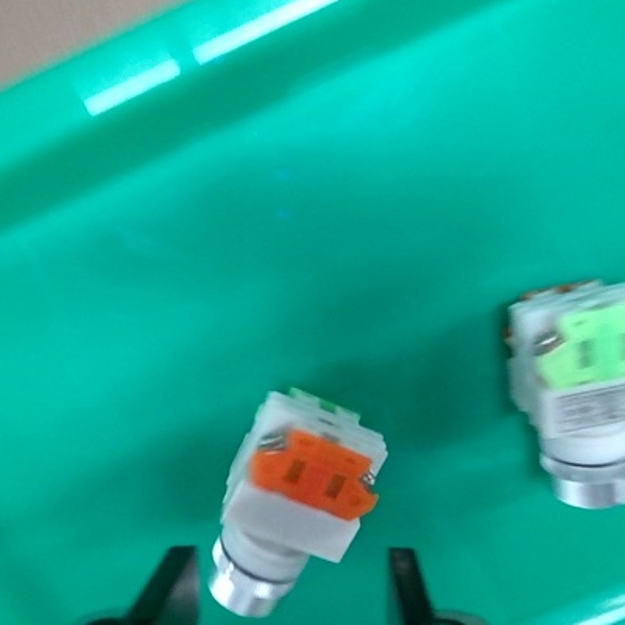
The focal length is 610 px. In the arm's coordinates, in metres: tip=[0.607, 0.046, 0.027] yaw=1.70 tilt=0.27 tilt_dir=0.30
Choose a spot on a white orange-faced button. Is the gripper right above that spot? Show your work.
White orange-faced button: pixel (298, 491)
Going straight down, the gripper lands at: (291, 572)
Gap right in the picture: about 0.002 m
Gap up in the picture: about 0.027 m
Picture right, in the arm's axes = (cos(yaw), sin(yaw)) = (cos(1.70), sin(1.70)) = (-0.129, 0.992)
Picture up, in the arm's axes = (-sin(yaw), cos(yaw)) = (-0.992, -0.129)
Move = gap right * picture right + gap up * picture up = 0.002 * (-0.129, 0.992) + 0.027 * (-0.992, -0.129) = (-0.027, -0.001) m
New position = tip + move = (0.607, 0.046) + (-0.027, -0.001) = (0.580, 0.045) m
Length of the move = sqrt((-0.027)^2 + (-0.001)^2) = 0.027 m
Lined up (within 0.02 m)? 0.027 >= 0.02, so no
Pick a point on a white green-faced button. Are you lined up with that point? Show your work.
White green-faced button: pixel (596, 377)
Going straight down, the gripper lands at: (291, 572)
Gap right in the picture: about 0.081 m
Gap up in the picture: about 0.052 m
Picture right, in the arm's axes = (cos(yaw), sin(yaw)) = (cos(1.70), sin(1.70)) = (-0.129, 0.992)
Picture up, in the arm's axes = (-sin(yaw), cos(yaw)) = (-0.992, -0.129)
Move = gap right * picture right + gap up * picture up = 0.081 * (-0.129, 0.992) + 0.052 * (-0.992, -0.129) = (-0.062, 0.074) m
New position = tip + move = (0.607, 0.046) + (-0.062, 0.074) = (0.545, 0.120) m
Length of the move = sqrt((-0.062)^2 + 0.074^2) = 0.097 m
Lined up (within 0.02 m)? 0.097 >= 0.02, so no
